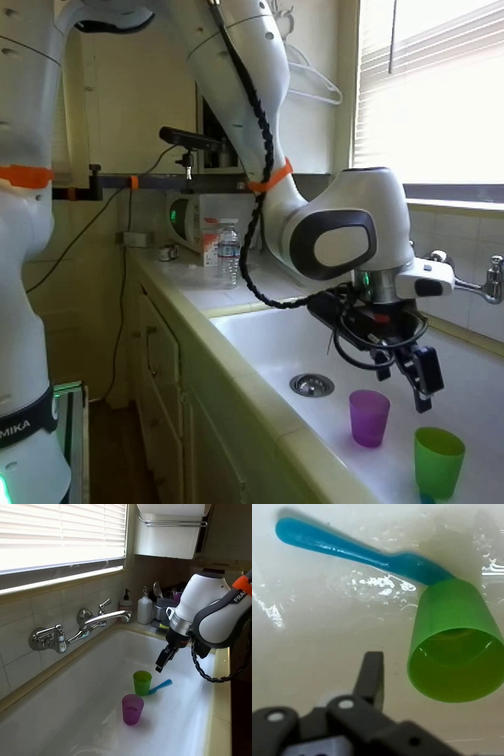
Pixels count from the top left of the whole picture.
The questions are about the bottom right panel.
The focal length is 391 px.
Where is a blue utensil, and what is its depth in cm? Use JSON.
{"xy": [336, 546], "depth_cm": 31.8}
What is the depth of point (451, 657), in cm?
33.0
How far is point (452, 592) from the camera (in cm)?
31.5
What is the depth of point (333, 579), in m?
0.341
